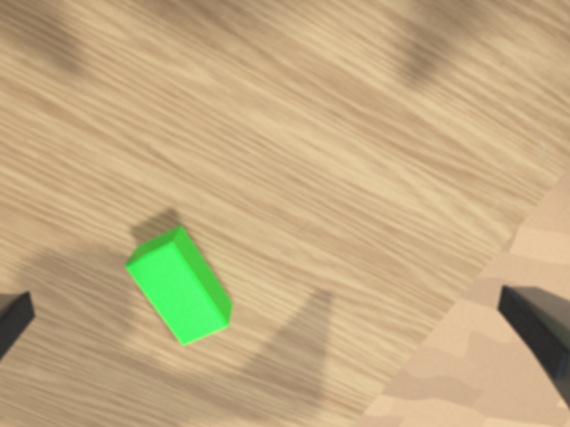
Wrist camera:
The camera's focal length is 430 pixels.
[request] Estimate the distance from the camera to the block at (180,286).
[reply] 6.1 inches
[request] From where this photo was taken, how far away is the point at (170,374)?
[reply] 7.6 inches
[request] How much distance lies between the block at (180,286) and the point at (429,70), point to point?
[reply] 4.4 inches
[request] Checking: how far is the point at (489,402) from the point at (170,374)?
[reply] 5.6 inches
[request] what is distance of the point at (315,160) to the camera
[reply] 6.0 inches
[request] Which one is farther, camera-wise: the point at (489,402) or the point at (191,254)?
[reply] the point at (489,402)
